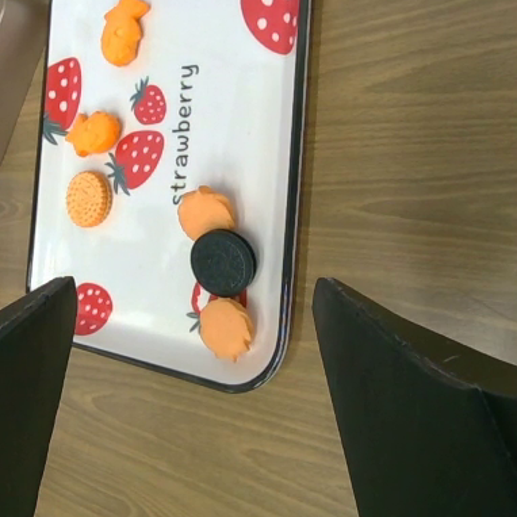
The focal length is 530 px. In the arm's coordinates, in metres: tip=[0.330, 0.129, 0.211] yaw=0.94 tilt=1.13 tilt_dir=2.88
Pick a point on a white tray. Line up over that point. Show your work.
White tray: pixel (233, 126)
Where the gripper would land: (401, 266)
Gap right in the image ≈ -0.110 m
Gap up in the image ≈ 0.099 m
Image right, in the arm's axes = (cos(yaw), sin(yaw)) = (cos(0.94), sin(0.94)) = (0.590, 0.808)
Image up, in the arm's axes = (-sin(yaw), cos(yaw)) = (-0.808, 0.590)
Move = gap right × image right + gap up × image up = -0.110 × (0.590, 0.808) + 0.099 × (-0.808, 0.590) = (-0.145, -0.030) m
New position = tip + move = (0.330, 0.129) + (-0.145, -0.030) = (0.185, 0.099) m
Distance to move = √((-0.145)² + (-0.030)²) = 0.148 m
Already lined up (within 0.02 m)? 0.148 ≥ 0.02, so no
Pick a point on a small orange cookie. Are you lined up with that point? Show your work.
Small orange cookie: pixel (88, 194)
Where the gripper would land: (401, 266)
Gap right in the image ≈ -0.248 m
Gap up in the image ≈ 0.062 m
Image right, in the arm's axes = (cos(yaw), sin(yaw)) = (cos(0.94), sin(0.94)) = (0.590, 0.808)
Image up, in the arm's axes = (-sin(yaw), cos(yaw)) = (-0.808, 0.590)
Move = gap right × image right + gap up × image up = -0.248 × (0.590, 0.808) + 0.062 × (-0.808, 0.590) = (-0.196, -0.164) m
New position = tip + move = (0.330, 0.129) + (-0.196, -0.164) = (0.134, -0.035) m
Distance to move = √((-0.196)² + (-0.164)²) = 0.256 m
Lined up (within 0.02 m)? 0.256 ≥ 0.02, so no
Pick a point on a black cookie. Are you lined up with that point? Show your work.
Black cookie: pixel (221, 257)
Where the gripper would land: (401, 266)
Gap right in the image ≈ -0.108 m
Gap up in the image ≈ 0.007 m
Image right, in the arm's axes = (cos(yaw), sin(yaw)) = (cos(0.94), sin(0.94)) = (0.590, 0.808)
Image up, in the arm's axes = (-sin(yaw), cos(yaw)) = (-0.808, 0.590)
Move = gap right × image right + gap up × image up = -0.108 × (0.590, 0.808) + 0.007 × (-0.808, 0.590) = (-0.069, -0.083) m
New position = tip + move = (0.330, 0.129) + (-0.069, -0.083) = (0.261, 0.046) m
Distance to move = √((-0.069)² + (-0.083)²) = 0.108 m
Lined up (within 0.02 m)? 0.108 ≥ 0.02, so no
